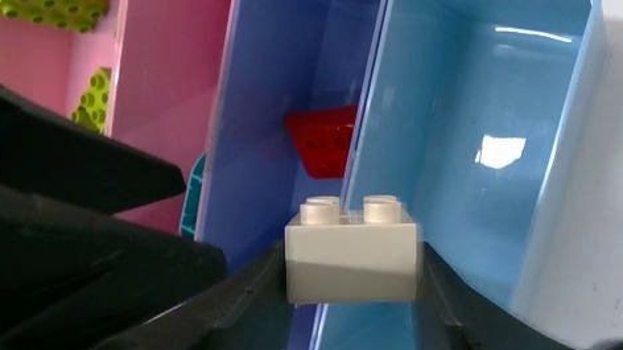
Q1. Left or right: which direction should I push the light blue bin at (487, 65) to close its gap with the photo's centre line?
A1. left

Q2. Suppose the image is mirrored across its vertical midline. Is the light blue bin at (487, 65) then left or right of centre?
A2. left

